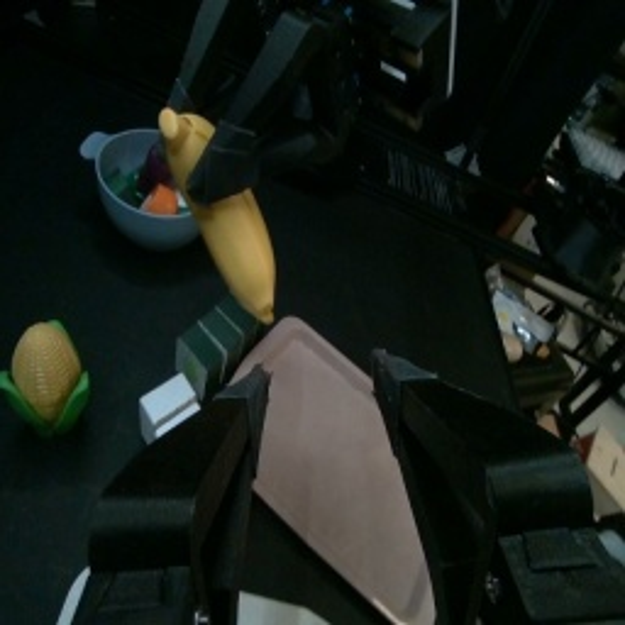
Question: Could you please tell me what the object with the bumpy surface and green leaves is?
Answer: It is a toy corn cob.

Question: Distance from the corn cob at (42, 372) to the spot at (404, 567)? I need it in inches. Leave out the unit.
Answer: 11.6

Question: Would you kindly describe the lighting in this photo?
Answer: The lighting is dim, leaving much of the scene dark.

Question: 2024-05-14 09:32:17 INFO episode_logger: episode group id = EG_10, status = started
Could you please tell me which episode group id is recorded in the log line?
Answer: The episode group id recorded in the log line is EG_10.

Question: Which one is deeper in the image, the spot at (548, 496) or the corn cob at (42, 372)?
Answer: corn cob at (42, 372)

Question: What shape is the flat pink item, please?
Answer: Rectangular with rounded corners

